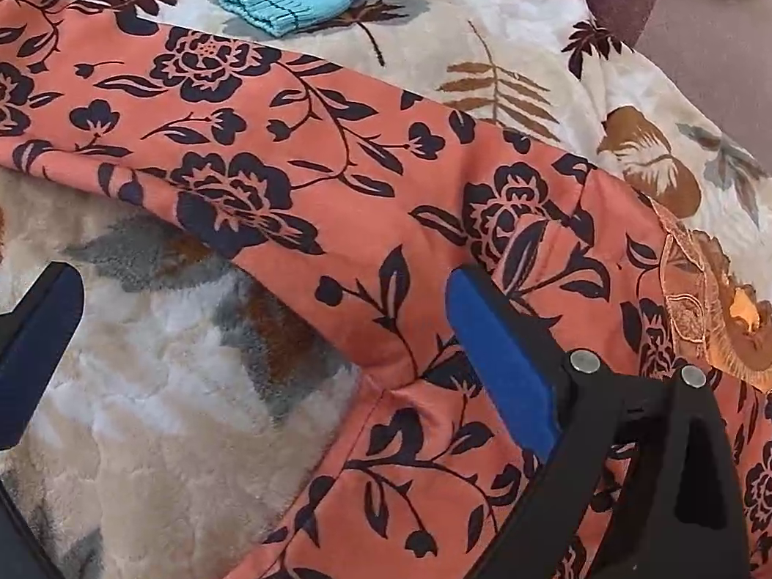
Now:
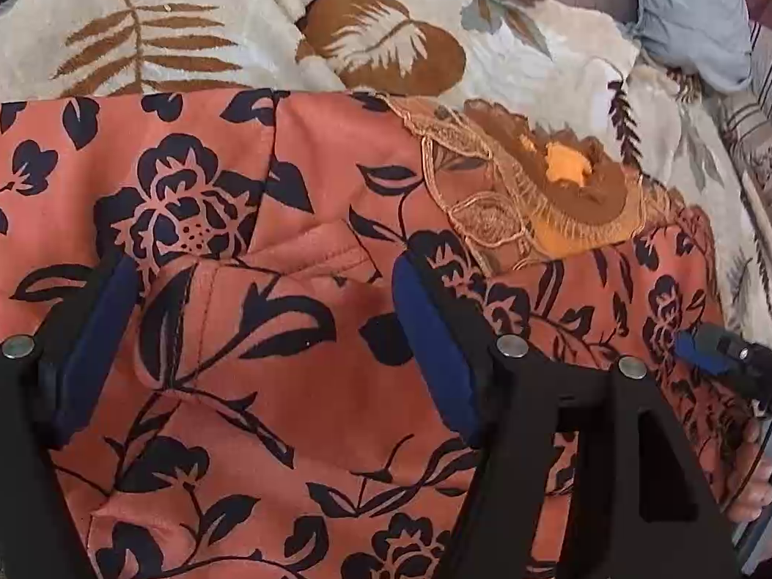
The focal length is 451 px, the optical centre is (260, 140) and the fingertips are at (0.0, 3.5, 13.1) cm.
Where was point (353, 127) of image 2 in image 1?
[630, 208]
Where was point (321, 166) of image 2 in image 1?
[605, 223]
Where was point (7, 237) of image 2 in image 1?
[402, 178]
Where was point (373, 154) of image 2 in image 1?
[637, 231]
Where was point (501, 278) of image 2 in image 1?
[684, 356]
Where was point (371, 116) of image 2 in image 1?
[641, 205]
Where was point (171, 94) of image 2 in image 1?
[523, 136]
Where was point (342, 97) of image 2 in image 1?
[626, 185]
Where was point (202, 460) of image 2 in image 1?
[478, 385]
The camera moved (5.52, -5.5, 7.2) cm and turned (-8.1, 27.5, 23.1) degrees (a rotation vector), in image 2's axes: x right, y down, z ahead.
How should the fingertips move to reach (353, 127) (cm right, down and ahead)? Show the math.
Match in image 1: (630, 208)
Lens distortion: too large to triangulate
Estimated depth ≈ 20.4 cm
Right of the camera = (x − centre x) × depth ÷ focal length = (353 − 260) × 20.4 ÷ 451 = 4.2 cm
Down from the camera = (y − centre y) × depth ÷ focal length = (127 − 140) × 20.4 ÷ 451 = -0.6 cm
From the fingertips = (right, down, depth) − fingertips = (4.2, -0.6, 20.4) − (0.0, 3.5, 13.1) = (4.2, -4.1, 7.3) cm
Would closing now pinch that exact spot? no
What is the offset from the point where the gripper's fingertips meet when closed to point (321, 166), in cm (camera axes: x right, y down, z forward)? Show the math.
Match in image 1: (605, 223)
Lens distortion: too large to triangulate
Estimated depth ≈ 19.2 cm
Right of the camera = (x − centre x) × depth ÷ focal length = (321 − 260) × 19.2 ÷ 451 = 2.6 cm
Down from the camera = (y − centre y) × depth ÷ focal length = (166 − 140) × 19.2 ÷ 451 = 1.1 cm
From the fingertips = (right, down, depth) − fingertips = (2.6, 1.1, 19.2) − (0.0, 3.5, 13.1) = (2.6, -2.4, 6.1) cm
Would closing now pinch that exact spot? no
